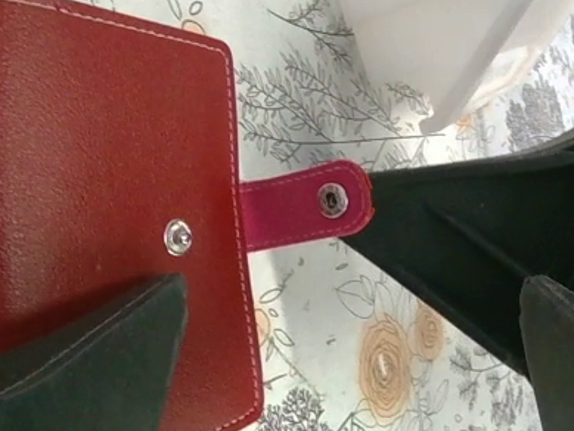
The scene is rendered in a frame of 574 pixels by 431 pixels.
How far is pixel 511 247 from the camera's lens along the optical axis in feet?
0.594

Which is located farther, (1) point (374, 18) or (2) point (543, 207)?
(1) point (374, 18)

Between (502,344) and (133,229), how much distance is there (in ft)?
0.345

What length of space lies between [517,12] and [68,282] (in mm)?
170

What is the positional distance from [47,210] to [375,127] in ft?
0.555

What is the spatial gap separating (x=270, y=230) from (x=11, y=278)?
0.236 ft

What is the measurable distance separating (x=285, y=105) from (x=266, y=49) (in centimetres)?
2.0

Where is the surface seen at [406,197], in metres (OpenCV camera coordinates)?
(0.036, -0.005, 0.186)

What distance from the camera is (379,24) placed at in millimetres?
255

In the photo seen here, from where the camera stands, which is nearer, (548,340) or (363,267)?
(548,340)

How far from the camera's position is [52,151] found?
0.436ft

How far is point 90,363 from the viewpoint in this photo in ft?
0.337

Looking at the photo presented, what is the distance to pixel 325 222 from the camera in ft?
0.578

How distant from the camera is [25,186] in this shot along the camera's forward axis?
128 millimetres

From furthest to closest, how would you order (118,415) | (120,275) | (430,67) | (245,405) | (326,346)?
(430,67) → (326,346) → (245,405) → (120,275) → (118,415)

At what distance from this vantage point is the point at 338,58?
25.7 centimetres

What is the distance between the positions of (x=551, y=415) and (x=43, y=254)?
105 mm

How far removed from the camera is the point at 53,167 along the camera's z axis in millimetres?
133

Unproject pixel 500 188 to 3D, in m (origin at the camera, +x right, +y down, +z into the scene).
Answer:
(0.063, -0.008, 0.181)

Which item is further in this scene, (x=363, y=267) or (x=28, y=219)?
(x=363, y=267)

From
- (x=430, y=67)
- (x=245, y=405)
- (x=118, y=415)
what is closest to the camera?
(x=118, y=415)

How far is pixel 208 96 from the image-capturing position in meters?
0.168

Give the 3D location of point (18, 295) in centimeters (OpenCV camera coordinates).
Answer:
(-5.0, 1.5, 12.6)
